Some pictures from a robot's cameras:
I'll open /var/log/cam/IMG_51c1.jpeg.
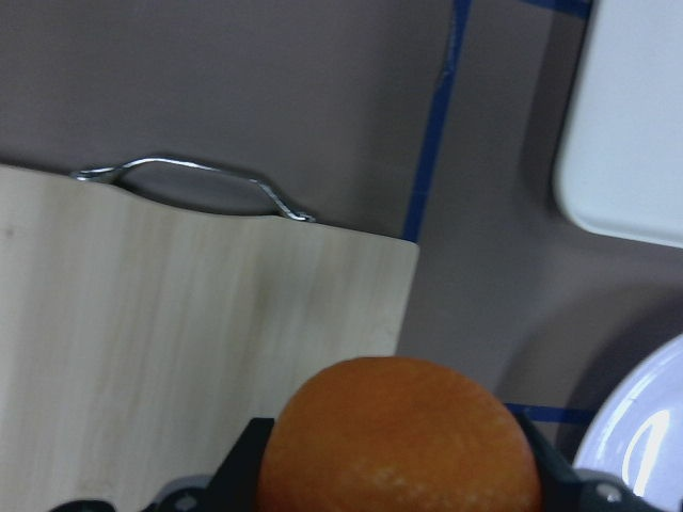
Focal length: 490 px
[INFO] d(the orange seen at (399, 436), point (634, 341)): 27 cm
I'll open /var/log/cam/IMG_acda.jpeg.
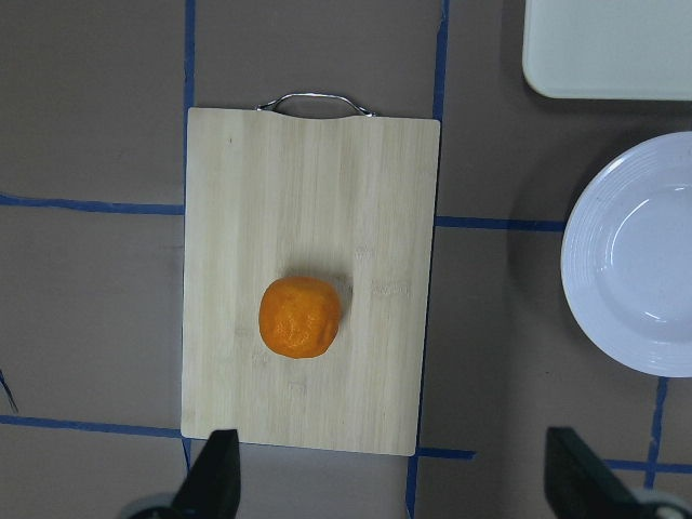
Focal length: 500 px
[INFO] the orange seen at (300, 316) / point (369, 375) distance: 11 cm
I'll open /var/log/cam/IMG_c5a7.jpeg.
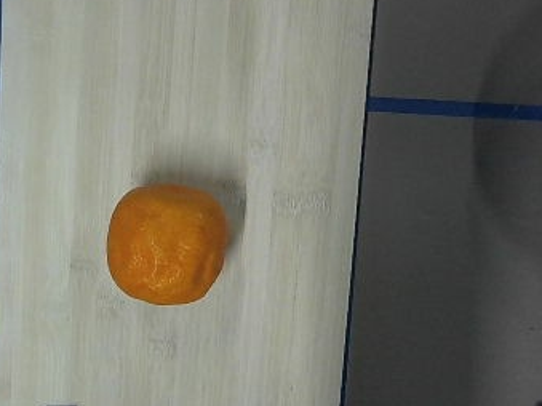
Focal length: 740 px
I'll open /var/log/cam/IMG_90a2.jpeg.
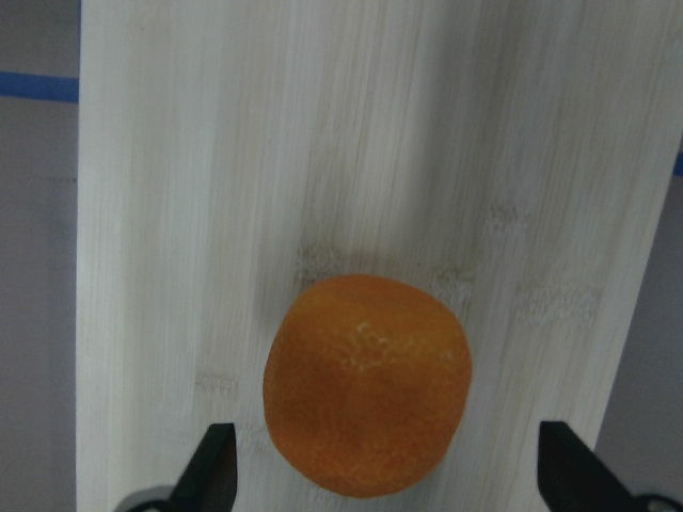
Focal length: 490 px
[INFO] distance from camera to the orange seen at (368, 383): 14 cm
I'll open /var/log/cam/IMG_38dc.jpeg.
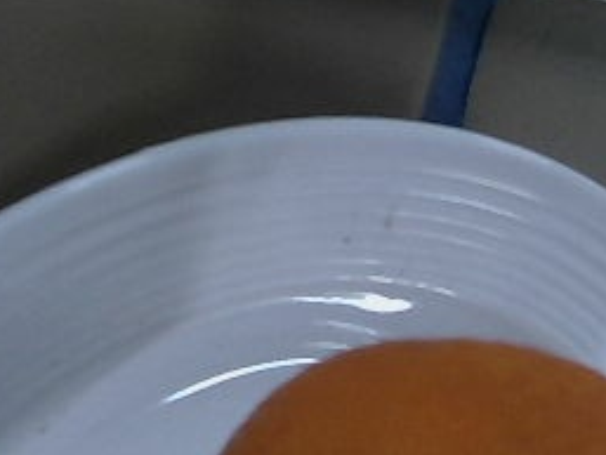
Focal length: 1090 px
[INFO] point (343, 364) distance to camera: 16 cm
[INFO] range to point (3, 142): 18 cm
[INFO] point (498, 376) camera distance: 15 cm
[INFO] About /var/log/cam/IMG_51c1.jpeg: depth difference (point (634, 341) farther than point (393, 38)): 6 cm
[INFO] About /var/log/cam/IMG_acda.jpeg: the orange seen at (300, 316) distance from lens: 43 cm
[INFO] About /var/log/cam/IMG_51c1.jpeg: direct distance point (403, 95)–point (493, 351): 16 cm
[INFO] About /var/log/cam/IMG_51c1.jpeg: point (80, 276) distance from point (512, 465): 21 cm
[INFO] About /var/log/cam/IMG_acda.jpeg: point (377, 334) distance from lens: 50 cm
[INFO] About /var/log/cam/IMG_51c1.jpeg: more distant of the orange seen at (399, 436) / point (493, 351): Point (493, 351)
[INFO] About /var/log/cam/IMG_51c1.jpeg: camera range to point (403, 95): 26 cm
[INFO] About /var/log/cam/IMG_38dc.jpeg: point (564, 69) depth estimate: 22 cm
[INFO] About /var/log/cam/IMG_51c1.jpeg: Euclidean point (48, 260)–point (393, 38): 20 cm
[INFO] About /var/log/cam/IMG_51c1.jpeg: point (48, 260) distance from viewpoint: 23 cm
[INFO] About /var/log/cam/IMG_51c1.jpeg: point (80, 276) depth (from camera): 24 cm
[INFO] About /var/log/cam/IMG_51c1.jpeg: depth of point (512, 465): 11 cm
